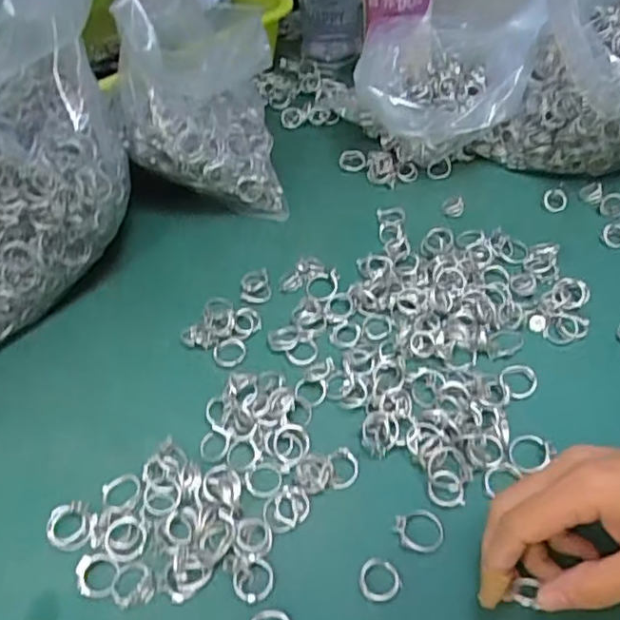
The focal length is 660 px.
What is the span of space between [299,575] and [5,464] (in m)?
0.19

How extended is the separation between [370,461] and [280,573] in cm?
8.1

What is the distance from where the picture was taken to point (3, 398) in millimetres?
436

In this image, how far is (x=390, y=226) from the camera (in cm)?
51.7

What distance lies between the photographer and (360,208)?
21.71 inches

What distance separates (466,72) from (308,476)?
1.262 ft

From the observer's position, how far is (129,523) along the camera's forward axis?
0.36 meters

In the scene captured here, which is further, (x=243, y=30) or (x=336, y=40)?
(x=336, y=40)

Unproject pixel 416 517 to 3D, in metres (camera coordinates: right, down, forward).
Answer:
(0.058, 0.113, 0.357)

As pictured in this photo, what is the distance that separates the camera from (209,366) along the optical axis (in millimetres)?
441

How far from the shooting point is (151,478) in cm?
38.3

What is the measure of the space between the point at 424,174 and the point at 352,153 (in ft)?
0.22

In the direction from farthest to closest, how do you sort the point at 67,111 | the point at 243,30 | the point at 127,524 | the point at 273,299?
the point at 243,30 → the point at 273,299 → the point at 67,111 → the point at 127,524

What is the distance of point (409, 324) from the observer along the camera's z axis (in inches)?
17.19

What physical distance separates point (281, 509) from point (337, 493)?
3.2 centimetres

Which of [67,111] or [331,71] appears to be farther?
[331,71]

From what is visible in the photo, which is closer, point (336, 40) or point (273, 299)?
point (273, 299)

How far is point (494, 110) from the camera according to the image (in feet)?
1.70

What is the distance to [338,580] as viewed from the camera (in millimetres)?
340

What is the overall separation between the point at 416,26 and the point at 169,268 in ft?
1.03

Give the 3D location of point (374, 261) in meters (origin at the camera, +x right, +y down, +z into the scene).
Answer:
(0.048, -0.036, 0.484)

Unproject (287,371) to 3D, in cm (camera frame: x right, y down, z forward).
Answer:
(-1.5, 4.0, 43.2)

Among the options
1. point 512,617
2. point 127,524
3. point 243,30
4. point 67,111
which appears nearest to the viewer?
point 512,617
